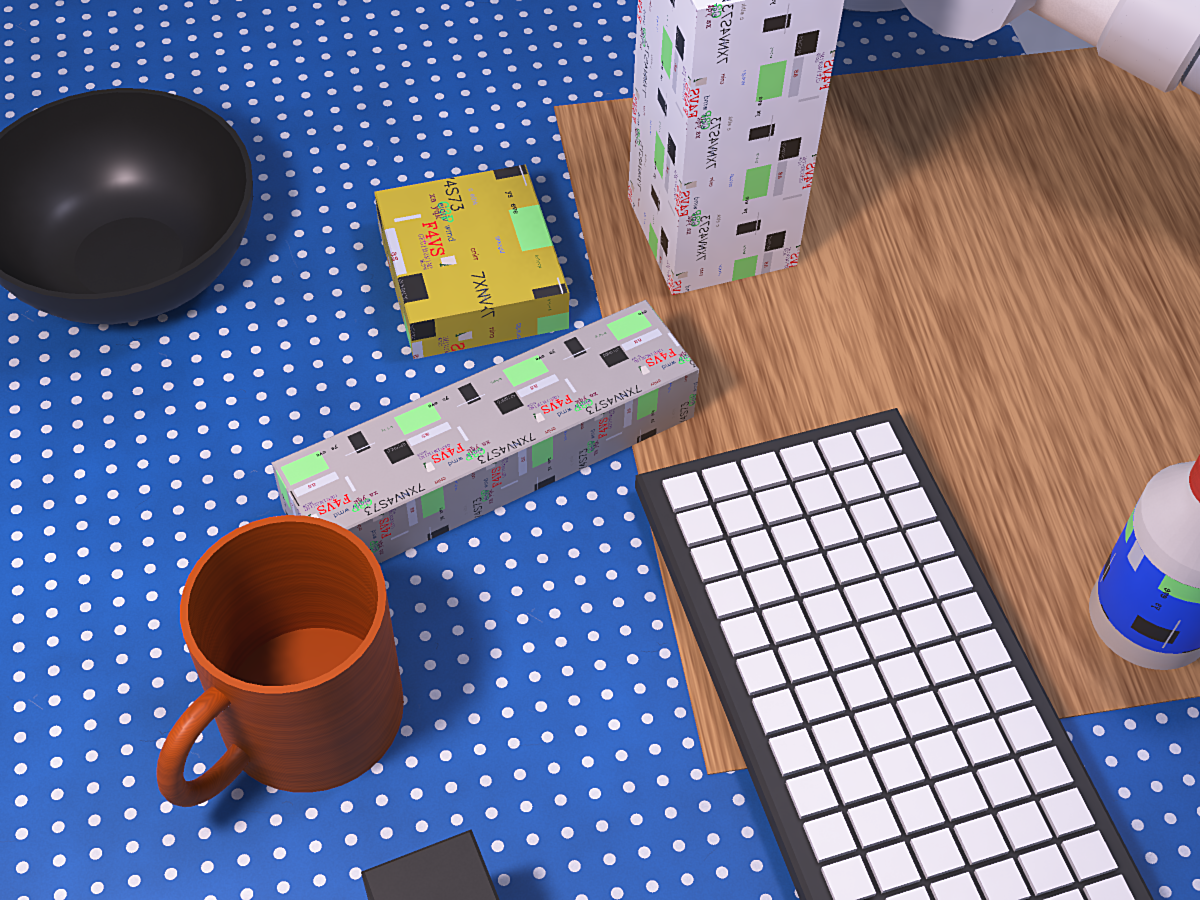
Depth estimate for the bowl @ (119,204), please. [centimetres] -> about 86.2cm
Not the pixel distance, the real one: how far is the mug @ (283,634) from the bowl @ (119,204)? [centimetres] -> about 27.2cm
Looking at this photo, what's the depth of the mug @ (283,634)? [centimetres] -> about 72.3cm
